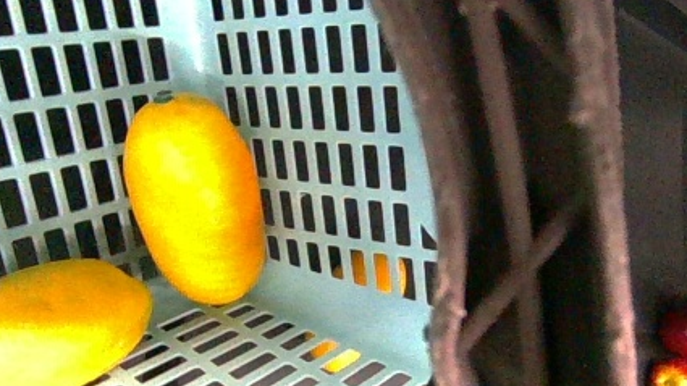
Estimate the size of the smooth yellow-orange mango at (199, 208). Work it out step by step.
Actual size ≈ 9.9 cm
Edge pixels: (169, 94), (224, 302)
Size in pixels = √((224 − 169)² + (302 − 94)²) = 215 px
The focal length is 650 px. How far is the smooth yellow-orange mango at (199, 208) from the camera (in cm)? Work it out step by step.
Depth = focal length × actual size / size in pixels = 650 × 9.9 / 215 = 29.9 cm
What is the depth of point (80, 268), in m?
0.27
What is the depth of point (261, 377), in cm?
28.4
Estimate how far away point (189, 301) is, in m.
0.33
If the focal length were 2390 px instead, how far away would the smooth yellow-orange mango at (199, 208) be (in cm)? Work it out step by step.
Depth = focal length × actual size / size in pixels = 2390 × 9.9 / 215 = 110.1 cm
